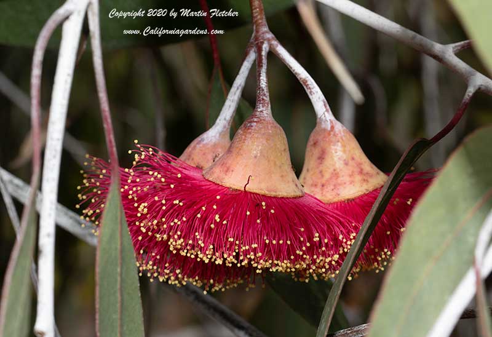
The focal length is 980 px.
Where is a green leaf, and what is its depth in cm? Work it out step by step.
Pixel: (307, 298)
Opposite edges: (269, 275), (348, 325)
Span in pixels = √((348 - 269)² + (325 - 275)²) = 93 px
Physical span ≈ 2.3 cm
Distance = focal length × physical span / span in pixels = 980 × 2.3 / 93 = 24.2 cm
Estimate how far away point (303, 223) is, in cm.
20.9
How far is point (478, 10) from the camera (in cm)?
15.0
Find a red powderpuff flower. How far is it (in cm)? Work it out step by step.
Pixel: (225, 213)
Opposite edges: (79, 195), (352, 228)
Span in pixels = √((352 - 79)² + (228 - 195)²) = 275 px
Physical span ≈ 5.8 cm
Distance = focal length × physical span / span in pixels = 980 × 5.8 / 275 = 20.7 cm
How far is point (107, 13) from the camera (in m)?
0.26
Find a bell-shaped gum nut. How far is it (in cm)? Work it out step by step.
Pixel: (257, 160)
Opposite edges: (230, 143), (303, 191)
Span in pixels = √((303 - 230)² + (191 - 143)²) = 87 px
Physical span ≈ 1.8 cm
Distance = focal length × physical span / span in pixels = 980 × 1.8 / 87 = 20.3 cm
